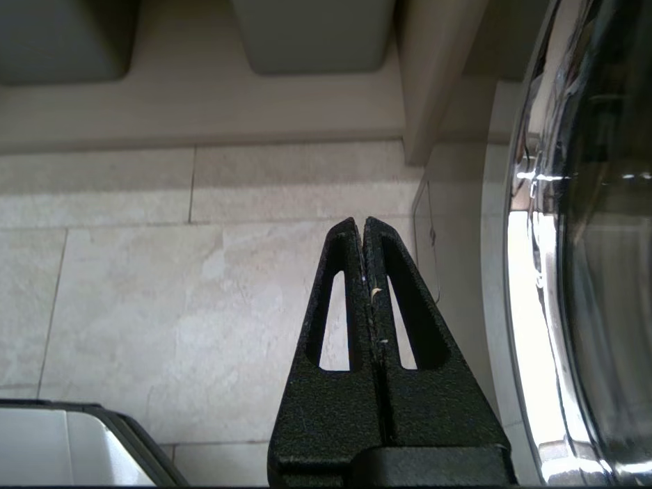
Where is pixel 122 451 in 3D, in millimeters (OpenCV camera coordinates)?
(-176, 179, 388)

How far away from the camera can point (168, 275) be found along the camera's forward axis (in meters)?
0.703

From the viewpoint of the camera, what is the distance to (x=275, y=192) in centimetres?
75.2

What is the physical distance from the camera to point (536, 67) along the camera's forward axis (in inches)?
10.59

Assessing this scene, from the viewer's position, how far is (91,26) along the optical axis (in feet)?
2.209

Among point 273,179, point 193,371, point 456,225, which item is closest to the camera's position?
point 456,225

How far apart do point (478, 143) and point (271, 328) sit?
1.344 ft

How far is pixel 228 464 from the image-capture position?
609mm

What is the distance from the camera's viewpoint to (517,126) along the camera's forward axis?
0.992 feet

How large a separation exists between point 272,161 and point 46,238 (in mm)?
387

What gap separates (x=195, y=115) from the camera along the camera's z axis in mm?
760

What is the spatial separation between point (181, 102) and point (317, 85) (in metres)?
0.234

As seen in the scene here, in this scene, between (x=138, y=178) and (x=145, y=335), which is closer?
(x=145, y=335)

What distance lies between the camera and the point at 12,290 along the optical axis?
69.7cm

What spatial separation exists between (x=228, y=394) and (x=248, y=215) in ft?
0.909

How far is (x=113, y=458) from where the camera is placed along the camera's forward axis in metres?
0.386

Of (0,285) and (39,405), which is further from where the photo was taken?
(0,285)

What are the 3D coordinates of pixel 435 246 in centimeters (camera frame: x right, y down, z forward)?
(13.5, 0.2, 55.7)

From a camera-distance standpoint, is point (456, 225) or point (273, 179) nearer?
point (456, 225)

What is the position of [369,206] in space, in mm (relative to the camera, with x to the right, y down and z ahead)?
(71, -62, 743)

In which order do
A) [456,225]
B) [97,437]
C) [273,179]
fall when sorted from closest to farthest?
1. [97,437]
2. [456,225]
3. [273,179]

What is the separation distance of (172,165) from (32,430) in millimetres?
483

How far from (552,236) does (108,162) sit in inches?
28.32
